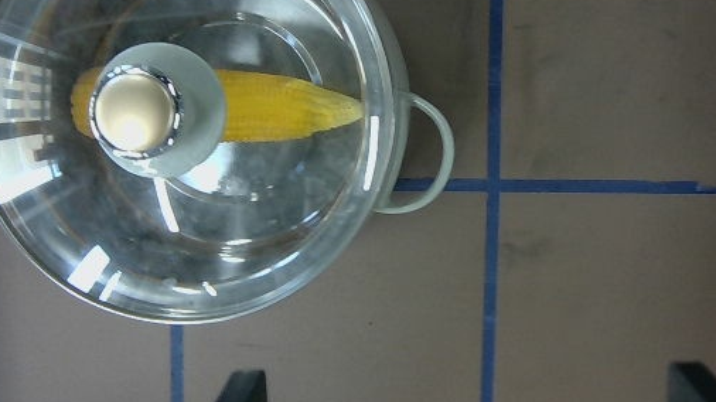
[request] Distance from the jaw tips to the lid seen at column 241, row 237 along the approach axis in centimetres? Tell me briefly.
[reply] Approximately 26.0 cm.
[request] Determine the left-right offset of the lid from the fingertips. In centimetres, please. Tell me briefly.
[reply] 12.4 cm left to line up with the lid.
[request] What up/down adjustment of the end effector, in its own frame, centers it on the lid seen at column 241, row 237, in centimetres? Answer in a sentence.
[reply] It's 3.0 cm down.
